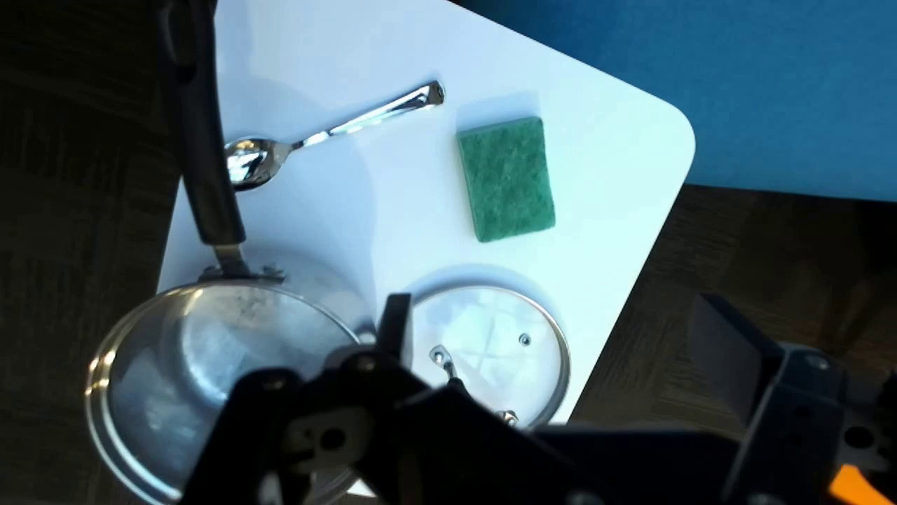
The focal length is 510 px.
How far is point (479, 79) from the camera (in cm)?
36.5
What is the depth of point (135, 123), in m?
0.891
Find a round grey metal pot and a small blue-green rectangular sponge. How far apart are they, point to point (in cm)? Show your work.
Round grey metal pot: at (204, 364), depth ≈ 37.5 cm
Small blue-green rectangular sponge: at (509, 179), depth ≈ 38.4 cm
Offset in the image plane ≈ 26.2 cm
Depth offset = 38.4 - 37.5 = 0.9 cm
Total distance = √(offset in the image plane² + depth offset²) = √(26.2² + 0.9²) = 26.2 cm
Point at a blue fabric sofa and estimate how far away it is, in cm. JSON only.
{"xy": [791, 92], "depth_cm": 56.3}
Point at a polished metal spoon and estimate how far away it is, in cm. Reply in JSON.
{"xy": [350, 124], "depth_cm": 35.8}
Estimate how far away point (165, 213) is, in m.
0.946
